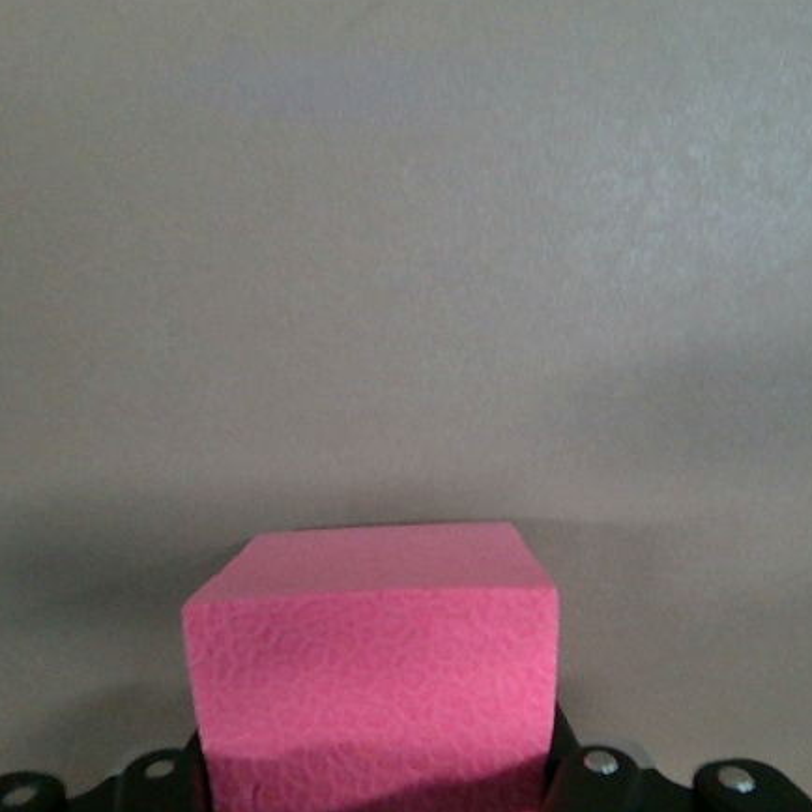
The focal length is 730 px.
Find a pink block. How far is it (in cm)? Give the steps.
Location: (373, 663)
Edge pixels: (195, 698), (552, 698)
Span in pixels = 552 - 195 = 357 px
Physical span ≈ 5.7 cm
Depth = focal length × physical span / span in pixels = 730 × 5.7 / 357 = 11.7 cm
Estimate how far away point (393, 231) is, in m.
0.18
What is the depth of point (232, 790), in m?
0.12
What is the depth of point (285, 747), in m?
0.12
